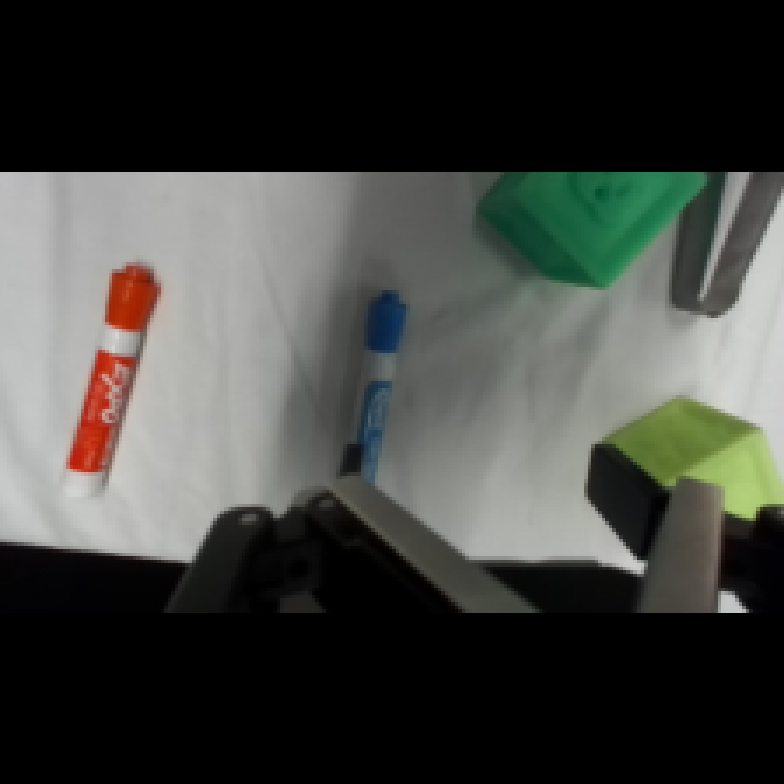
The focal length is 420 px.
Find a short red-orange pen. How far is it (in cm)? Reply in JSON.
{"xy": [113, 379], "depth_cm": 20.7}
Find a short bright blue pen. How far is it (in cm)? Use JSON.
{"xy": [376, 390], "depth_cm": 21.5}
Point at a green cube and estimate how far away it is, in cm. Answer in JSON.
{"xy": [586, 218], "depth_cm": 16.9}
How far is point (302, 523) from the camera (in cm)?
10.5
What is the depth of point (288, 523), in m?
0.105
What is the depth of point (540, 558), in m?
0.274
